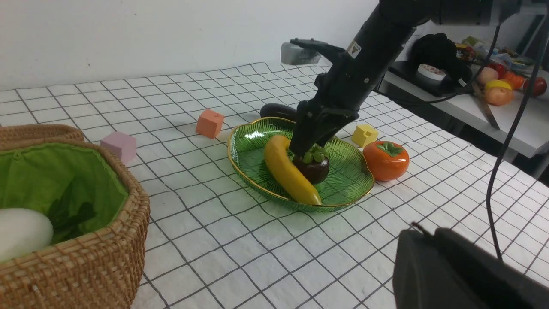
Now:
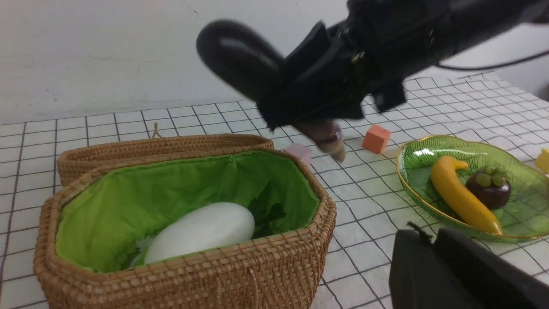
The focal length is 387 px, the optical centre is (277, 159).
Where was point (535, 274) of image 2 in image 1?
[350, 236]
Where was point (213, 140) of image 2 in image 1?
[8, 134]
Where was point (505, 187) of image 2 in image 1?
[324, 162]
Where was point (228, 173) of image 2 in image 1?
[15, 172]
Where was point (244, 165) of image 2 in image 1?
[37, 162]
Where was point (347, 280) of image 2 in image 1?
[173, 273]
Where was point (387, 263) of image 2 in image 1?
[218, 248]
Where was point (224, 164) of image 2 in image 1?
[8, 162]
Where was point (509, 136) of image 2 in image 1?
hidden
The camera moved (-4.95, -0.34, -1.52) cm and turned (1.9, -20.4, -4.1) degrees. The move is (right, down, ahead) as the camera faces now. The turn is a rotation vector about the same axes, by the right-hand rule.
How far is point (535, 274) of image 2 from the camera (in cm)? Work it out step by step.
Match in image 1: (350, 236)
Lens distortion: small
With the camera's turn undone = (350, 236) rotated by (-1.9, 20.4, 4.1) degrees = (504, 273)
Shift in x = 504 − 535 = -31 px
Pixels from centre = 504 − 277 = 227 px
Depth = (focal length × move right − pixels from centre × move ahead) ÷ shift = (387 × (-4.95) − 227 × (-1.52)) ÷ (-31) = (-1915.65 − (-345.04)) ÷ (-31) = -1570.61 ÷ (-31) = 50.7 cm
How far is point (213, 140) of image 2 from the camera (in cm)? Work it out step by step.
Match in image 1: (8, 134)
Lens distortion: small
With the camera's turn undone = (8, 134) rotated by (-1.9, 20.4, 4.1) degrees = (179, 138)
Shift in x = 179 − 213 = -34 px
Pixels from centre = 179 − 277 = -98 px
Depth = (focal length × move right − pixels from centre × move ahead) ÷ shift = (387 × (-4.95) − (-98) × (-1.52)) ÷ (-34) = (-1915.65 − 148.96) ÷ (-34) = -2064.61 ÷ (-34) = 60.7 cm
